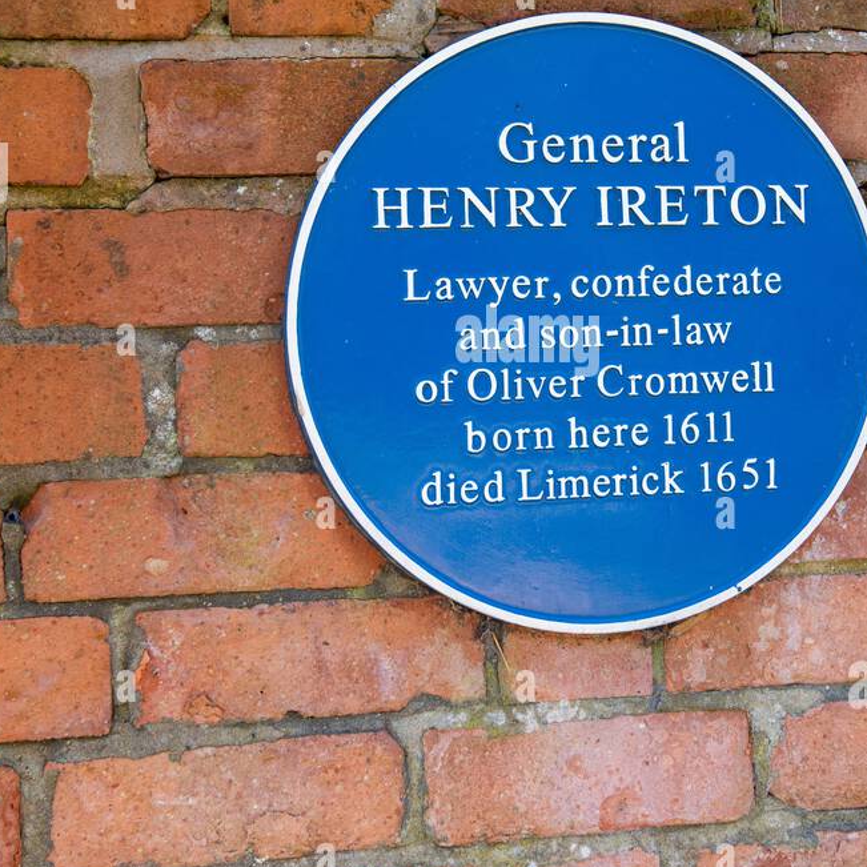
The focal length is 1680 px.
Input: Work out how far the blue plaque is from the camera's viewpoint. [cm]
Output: 99.2 cm, roughly.
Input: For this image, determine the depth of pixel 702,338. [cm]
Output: Somewhere near 100.3 cm.
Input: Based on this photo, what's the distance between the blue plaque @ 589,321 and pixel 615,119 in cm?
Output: Roughly 12.2 cm.
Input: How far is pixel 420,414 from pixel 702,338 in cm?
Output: Around 17.5 cm, point to point.
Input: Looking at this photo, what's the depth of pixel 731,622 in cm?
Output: Approximately 103.3 cm.
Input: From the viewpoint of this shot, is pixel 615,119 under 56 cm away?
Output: Nope
